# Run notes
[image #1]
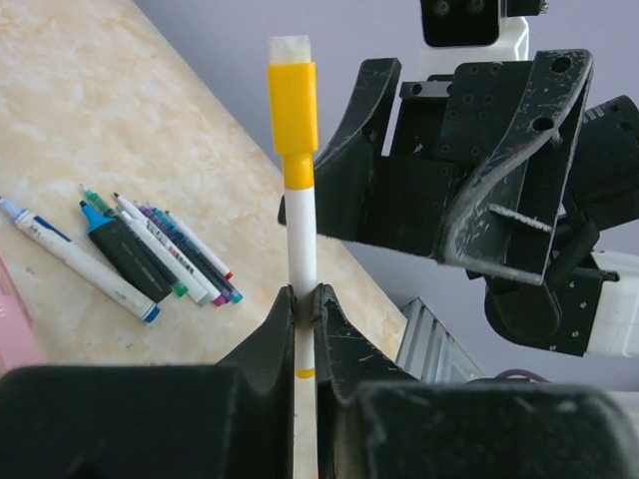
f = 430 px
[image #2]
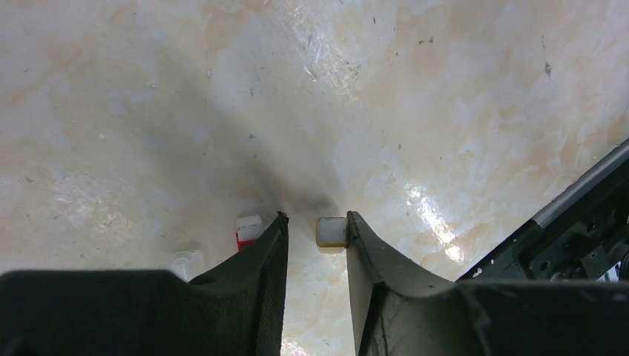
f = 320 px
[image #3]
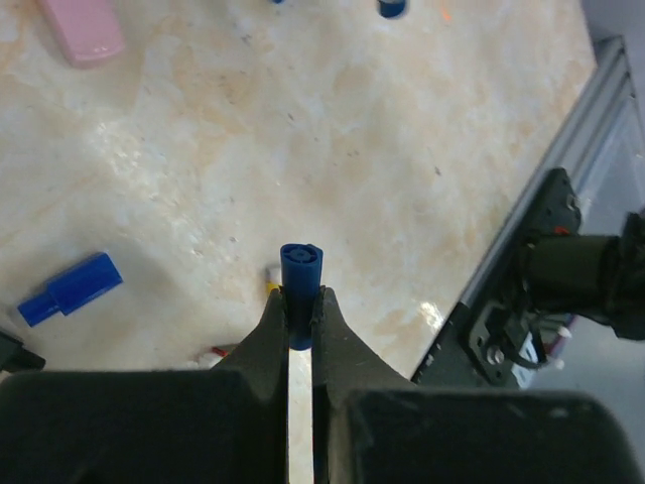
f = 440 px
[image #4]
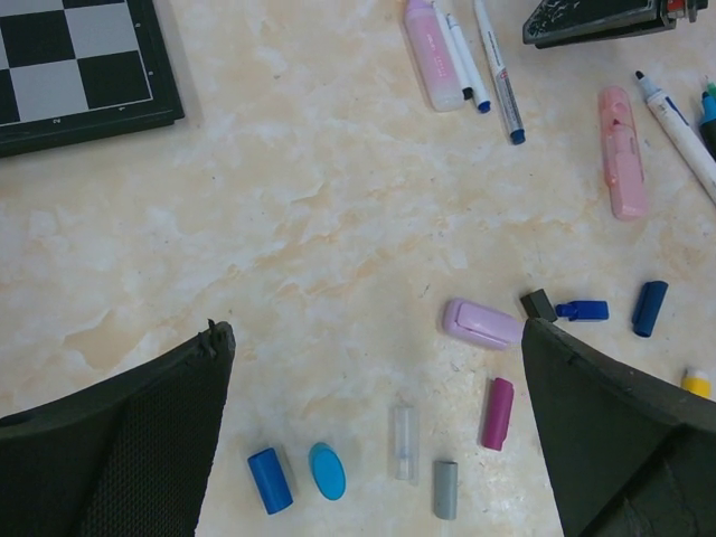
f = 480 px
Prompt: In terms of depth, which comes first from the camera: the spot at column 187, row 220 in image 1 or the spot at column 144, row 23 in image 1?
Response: The spot at column 187, row 220 in image 1, it seems.

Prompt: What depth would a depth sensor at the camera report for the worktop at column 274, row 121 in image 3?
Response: 21.2 centimetres or so.

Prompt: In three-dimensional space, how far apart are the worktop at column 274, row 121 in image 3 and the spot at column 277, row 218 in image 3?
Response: Roughly 4.7 centimetres.

